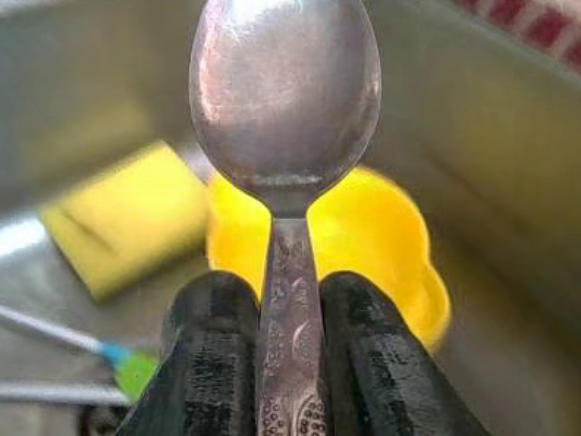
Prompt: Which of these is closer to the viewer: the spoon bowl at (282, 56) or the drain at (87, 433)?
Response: the spoon bowl

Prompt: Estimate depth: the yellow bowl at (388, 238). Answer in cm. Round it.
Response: 29 centimeters

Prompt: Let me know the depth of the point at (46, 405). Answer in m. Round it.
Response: 0.28 meters

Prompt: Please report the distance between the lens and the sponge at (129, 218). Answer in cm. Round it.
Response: 33 centimeters

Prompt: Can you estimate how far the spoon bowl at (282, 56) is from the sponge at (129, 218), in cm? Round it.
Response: 24 centimeters

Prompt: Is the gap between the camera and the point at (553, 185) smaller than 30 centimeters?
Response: yes

